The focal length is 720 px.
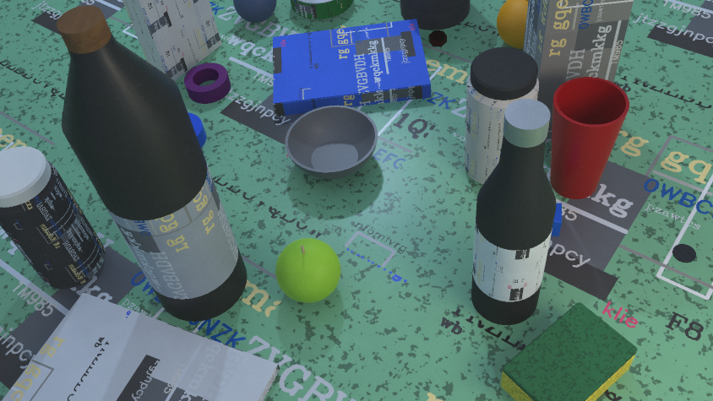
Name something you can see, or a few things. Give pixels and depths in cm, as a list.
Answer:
- nut (438,38): 90.6 cm
- jar (40,216): 62.8 cm
- bottle (514,219): 53.2 cm

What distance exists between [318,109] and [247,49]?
193mm

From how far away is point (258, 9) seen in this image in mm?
927

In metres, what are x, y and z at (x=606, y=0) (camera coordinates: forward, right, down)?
(0.646, 0.224, -0.179)

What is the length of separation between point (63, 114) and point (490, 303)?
1.232 ft

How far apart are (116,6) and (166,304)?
0.540 meters

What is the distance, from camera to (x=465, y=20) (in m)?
0.925

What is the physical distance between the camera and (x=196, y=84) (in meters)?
0.864

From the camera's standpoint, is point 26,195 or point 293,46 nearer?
point 26,195

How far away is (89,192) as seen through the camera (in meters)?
0.793

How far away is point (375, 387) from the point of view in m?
0.616

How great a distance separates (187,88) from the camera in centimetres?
86.2

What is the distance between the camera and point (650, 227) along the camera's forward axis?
696 mm

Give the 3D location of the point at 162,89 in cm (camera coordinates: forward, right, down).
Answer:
(50.9, -13.8, -7.8)

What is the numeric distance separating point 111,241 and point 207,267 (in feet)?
0.580

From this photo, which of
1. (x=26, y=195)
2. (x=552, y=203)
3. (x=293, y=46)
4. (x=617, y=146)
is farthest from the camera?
(x=293, y=46)

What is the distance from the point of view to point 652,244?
68.3cm
